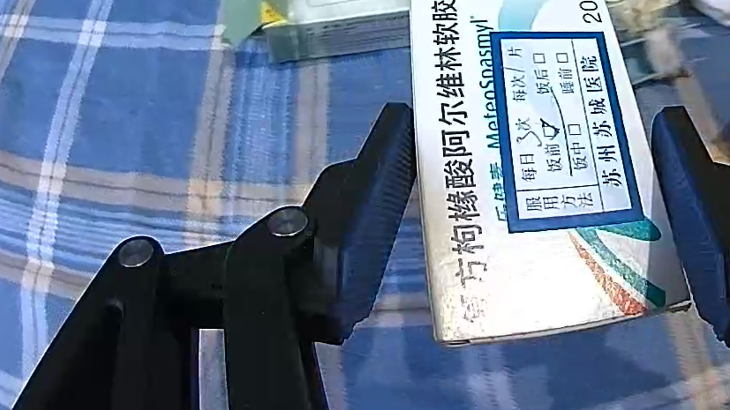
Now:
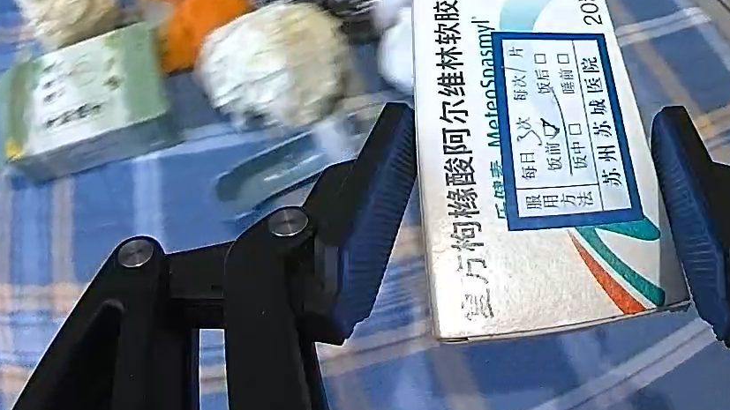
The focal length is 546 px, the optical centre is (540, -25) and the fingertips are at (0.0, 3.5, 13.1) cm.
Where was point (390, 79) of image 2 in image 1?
[700, 5]
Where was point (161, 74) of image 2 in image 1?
out of view
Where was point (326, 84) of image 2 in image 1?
out of view
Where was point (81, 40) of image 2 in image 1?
out of view
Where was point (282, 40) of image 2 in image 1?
out of view
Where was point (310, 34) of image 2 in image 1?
out of view
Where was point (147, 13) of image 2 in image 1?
out of view
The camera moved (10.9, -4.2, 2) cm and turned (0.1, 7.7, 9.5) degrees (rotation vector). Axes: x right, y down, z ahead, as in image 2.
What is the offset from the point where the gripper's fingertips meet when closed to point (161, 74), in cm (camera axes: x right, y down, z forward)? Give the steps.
Same point in image 1: out of view, so can't triangulate
Estimated depth ≈ 19.5 cm
Right of the camera ≈ -16.7 cm
Down from the camera ≈ 4.4 cm
Offset = (right, down, depth) - fingertips = (-16.7, 4.4, 19.5) - (0.0, 3.5, 13.1) = (-16.7, 0.9, 6.4) cm
Is that point where the fingertips would close? no
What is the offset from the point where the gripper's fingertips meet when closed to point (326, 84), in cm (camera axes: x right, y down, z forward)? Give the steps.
Same point in image 1: out of view, so can't triangulate
Estimated depth ≈ 20.4 cm
Right of the camera ≈ -8.6 cm
Down from the camera ≈ 4.4 cm
Offset = (right, down, depth) - fingertips = (-8.6, 4.4, 20.4) - (0.0, 3.5, 13.1) = (-8.6, 0.9, 7.3) cm
Is that point where the fingertips would close? no
